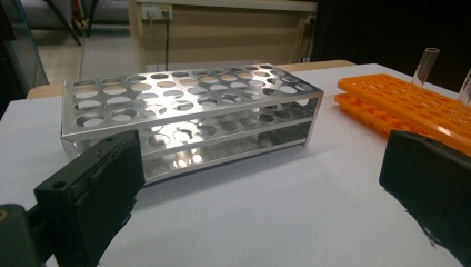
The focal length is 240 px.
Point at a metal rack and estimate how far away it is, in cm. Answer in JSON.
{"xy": [182, 114], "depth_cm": 19.7}
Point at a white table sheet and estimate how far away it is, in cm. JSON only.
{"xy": [291, 207], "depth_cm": 21.9}
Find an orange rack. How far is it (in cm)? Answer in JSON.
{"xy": [384, 102], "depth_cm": 32.6}
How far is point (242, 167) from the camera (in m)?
0.259
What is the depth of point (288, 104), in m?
0.282
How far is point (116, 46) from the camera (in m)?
2.984
